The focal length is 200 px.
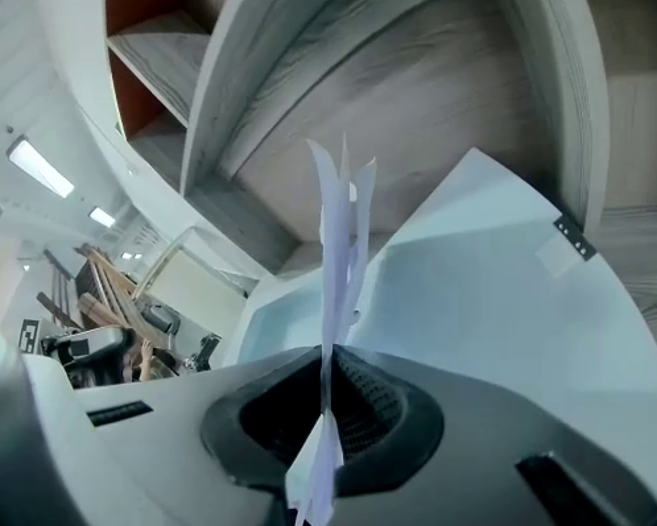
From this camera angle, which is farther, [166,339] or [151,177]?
[166,339]

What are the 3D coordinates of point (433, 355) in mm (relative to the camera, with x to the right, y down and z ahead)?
(90, 81, 152)

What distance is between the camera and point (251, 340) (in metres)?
0.355

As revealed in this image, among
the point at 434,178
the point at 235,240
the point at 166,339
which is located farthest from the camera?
the point at 166,339

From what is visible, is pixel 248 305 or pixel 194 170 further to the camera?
pixel 248 305

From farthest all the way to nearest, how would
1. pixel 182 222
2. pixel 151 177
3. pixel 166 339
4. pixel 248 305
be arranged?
pixel 166 339, pixel 182 222, pixel 151 177, pixel 248 305

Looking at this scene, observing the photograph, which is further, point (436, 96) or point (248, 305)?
point (248, 305)

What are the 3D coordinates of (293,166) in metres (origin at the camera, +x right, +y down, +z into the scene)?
(-0.067, -0.184, 0.352)

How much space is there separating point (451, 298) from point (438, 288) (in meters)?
0.019

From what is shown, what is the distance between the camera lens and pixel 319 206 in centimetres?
42.3

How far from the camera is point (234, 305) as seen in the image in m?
1.131

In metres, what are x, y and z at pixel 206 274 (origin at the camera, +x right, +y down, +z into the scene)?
(-0.686, 0.073, 1.020)

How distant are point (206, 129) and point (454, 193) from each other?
0.320 m

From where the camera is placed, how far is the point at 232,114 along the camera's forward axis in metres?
0.235

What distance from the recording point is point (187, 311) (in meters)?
0.965

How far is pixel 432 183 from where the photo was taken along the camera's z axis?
250mm

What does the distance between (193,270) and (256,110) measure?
0.982 m

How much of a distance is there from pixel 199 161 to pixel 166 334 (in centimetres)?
343.5

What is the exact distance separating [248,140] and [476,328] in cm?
43.7

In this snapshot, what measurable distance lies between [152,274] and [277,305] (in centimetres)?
83.6

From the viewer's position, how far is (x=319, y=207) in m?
0.428

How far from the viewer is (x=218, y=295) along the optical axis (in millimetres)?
1066

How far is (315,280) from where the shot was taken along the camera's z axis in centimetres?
35.1
